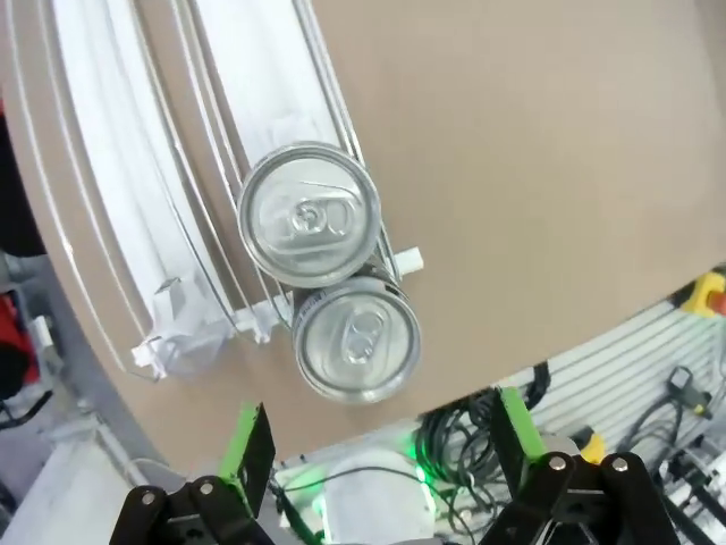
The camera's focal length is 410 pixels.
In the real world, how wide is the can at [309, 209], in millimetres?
I'd say 54 mm.
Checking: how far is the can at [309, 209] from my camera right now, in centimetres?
I'd say 15.0 cm.
